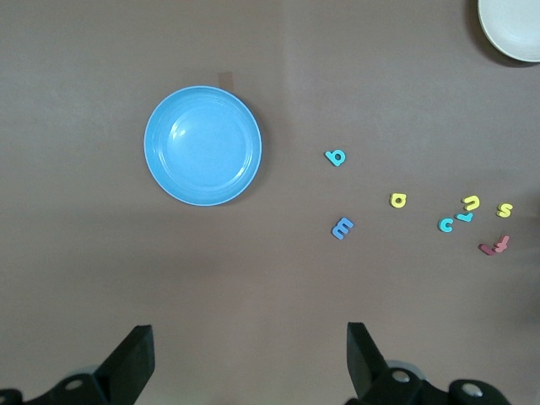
* **the blue plate real width:** 19 centimetres
* **the blue plate camera depth:** 56 centimetres
